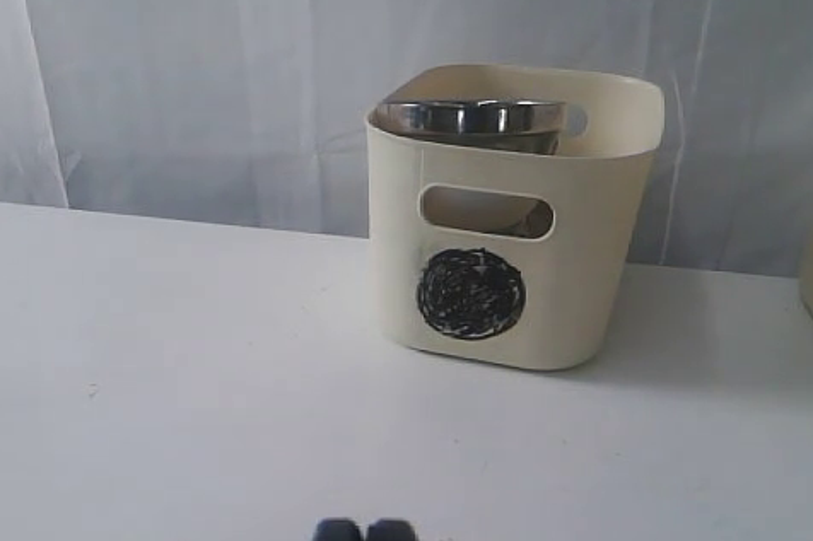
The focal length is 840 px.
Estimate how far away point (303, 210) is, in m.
0.876
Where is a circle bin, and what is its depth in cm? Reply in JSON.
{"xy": [475, 287], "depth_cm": 57.2}
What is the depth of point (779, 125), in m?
0.747
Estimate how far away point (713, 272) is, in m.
0.775
